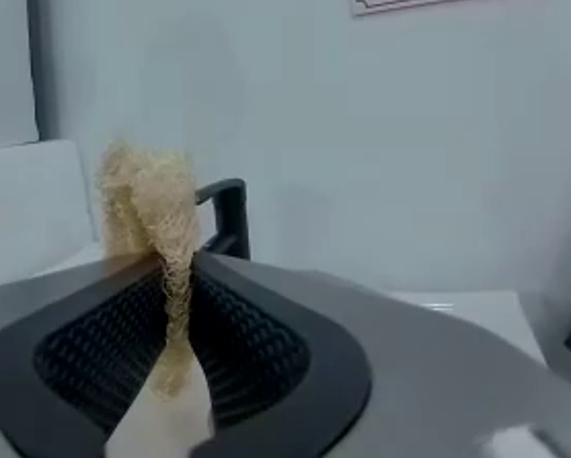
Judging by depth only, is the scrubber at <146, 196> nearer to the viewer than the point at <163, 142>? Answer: yes
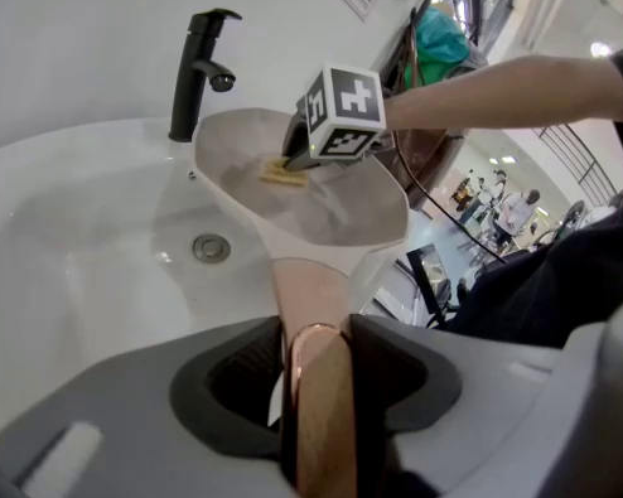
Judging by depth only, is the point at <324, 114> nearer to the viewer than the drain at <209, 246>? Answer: yes
